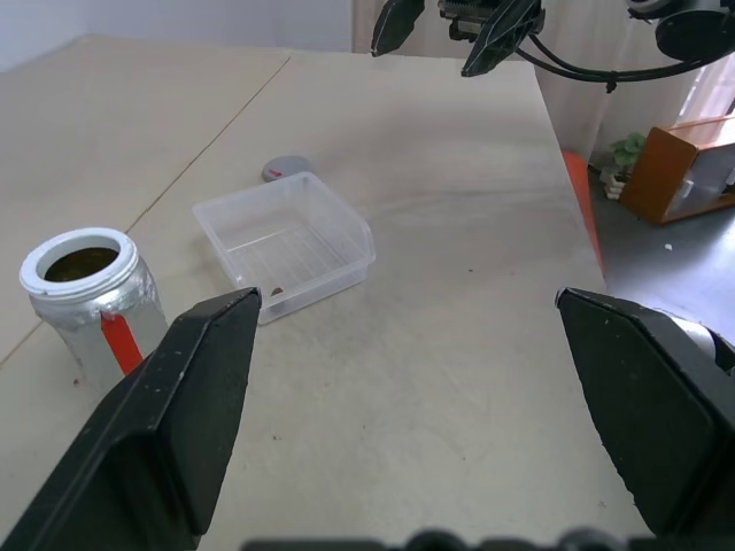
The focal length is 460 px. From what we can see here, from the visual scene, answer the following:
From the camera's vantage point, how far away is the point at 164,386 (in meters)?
0.062

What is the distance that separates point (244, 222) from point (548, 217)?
0.256 meters

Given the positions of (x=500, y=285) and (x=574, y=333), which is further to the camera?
(x=500, y=285)

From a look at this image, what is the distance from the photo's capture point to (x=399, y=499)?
0.728ft

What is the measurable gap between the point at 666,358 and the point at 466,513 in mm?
182

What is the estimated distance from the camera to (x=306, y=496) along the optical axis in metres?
0.222

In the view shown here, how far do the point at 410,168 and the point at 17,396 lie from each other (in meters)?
0.352

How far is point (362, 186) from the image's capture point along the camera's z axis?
0.417 metres

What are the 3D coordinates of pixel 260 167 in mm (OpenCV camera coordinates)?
(-103, -106, 434)

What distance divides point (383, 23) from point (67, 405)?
308 mm

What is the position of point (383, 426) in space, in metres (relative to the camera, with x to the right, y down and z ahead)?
(0.008, 0.082, 0.249)

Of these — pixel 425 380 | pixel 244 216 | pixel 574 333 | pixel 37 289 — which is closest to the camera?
pixel 574 333

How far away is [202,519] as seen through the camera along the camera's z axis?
7.0cm

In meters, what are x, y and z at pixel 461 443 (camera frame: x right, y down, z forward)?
(0.050, 0.090, 0.243)

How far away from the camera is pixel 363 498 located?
22.2 cm

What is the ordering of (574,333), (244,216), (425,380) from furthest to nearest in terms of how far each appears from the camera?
(244,216)
(425,380)
(574,333)

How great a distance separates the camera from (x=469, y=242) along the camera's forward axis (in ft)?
1.189

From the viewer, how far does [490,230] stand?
37.4 centimetres

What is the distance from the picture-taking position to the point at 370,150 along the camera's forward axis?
0.465 metres

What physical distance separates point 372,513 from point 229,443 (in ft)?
0.532

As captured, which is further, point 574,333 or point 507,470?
point 507,470

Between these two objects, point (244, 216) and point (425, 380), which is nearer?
point (425, 380)

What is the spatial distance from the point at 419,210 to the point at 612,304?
12.32 inches
